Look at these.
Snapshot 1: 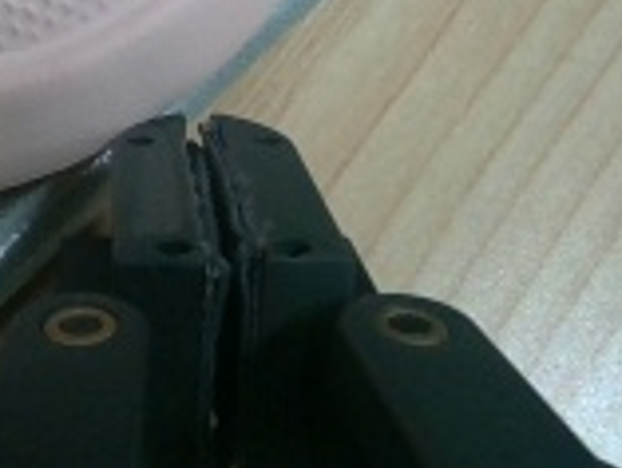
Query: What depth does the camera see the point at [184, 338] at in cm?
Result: 7.8
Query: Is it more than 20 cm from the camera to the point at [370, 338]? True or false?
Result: False
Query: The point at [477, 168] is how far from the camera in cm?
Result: 13.7
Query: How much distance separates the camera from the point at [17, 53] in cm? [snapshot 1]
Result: 8.8
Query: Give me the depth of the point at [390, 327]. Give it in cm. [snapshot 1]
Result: 7.6
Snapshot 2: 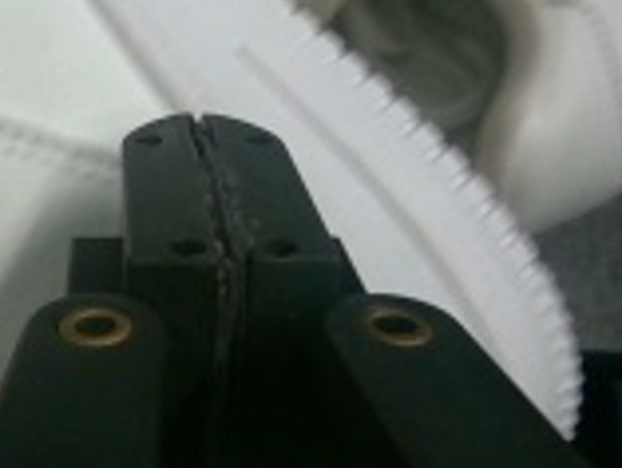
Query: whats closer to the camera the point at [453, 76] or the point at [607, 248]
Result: point at [453, 76]
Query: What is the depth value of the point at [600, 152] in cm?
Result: 19.6
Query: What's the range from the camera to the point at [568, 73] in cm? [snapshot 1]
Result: 14.8
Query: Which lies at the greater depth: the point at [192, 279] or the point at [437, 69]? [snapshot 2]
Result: point at [437, 69]
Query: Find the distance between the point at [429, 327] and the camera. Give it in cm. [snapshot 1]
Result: 7.8
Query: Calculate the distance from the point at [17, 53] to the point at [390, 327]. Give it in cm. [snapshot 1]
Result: 4.8
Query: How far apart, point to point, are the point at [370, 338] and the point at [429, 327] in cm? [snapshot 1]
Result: 0.6
